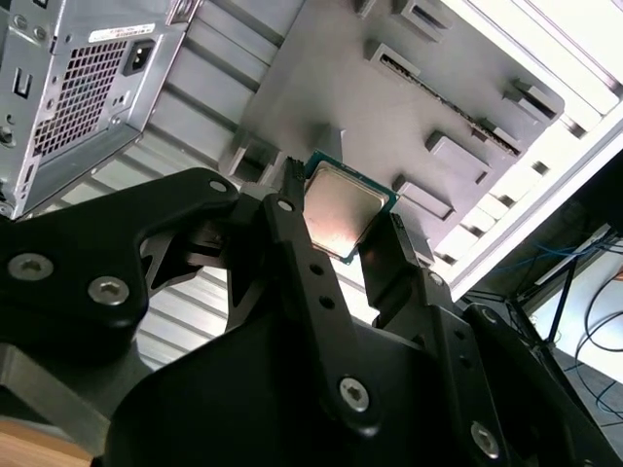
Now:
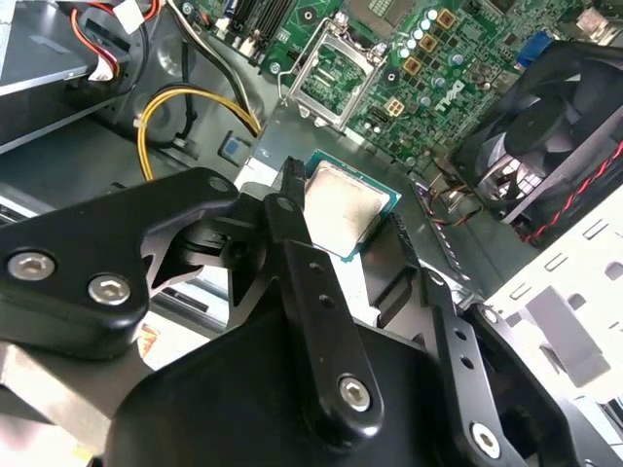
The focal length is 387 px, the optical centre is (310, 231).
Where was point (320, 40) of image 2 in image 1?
out of view
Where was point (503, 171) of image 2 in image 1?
out of view
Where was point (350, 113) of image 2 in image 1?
out of view
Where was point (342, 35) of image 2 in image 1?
out of view
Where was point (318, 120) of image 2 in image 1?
out of view
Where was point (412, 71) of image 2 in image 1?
out of view
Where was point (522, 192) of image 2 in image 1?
out of view
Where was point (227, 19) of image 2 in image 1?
out of view
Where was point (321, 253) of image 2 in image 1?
on the gripper
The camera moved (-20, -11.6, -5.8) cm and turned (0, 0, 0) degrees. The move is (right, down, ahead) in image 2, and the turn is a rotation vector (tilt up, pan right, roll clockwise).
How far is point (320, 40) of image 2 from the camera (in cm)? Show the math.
Same point in image 1: out of view, so can't triangulate
Depth ≈ 27.1 cm
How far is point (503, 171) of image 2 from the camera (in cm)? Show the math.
Same point in image 1: out of view, so can't triangulate
Depth ≈ 23.2 cm
